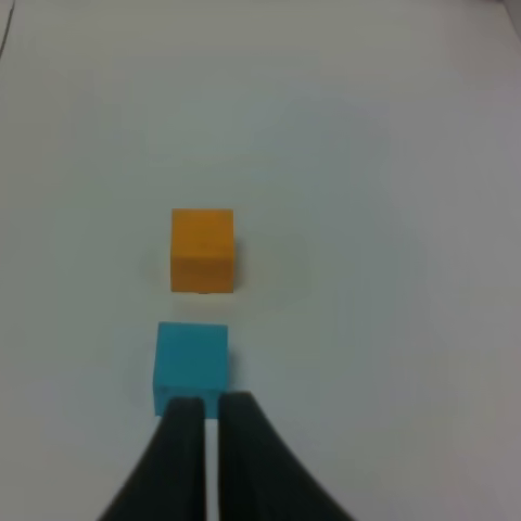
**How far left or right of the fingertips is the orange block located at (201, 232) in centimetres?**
1.8 cm to the right

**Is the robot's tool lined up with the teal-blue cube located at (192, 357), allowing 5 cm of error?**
No

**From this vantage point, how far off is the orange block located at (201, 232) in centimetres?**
42.5 cm

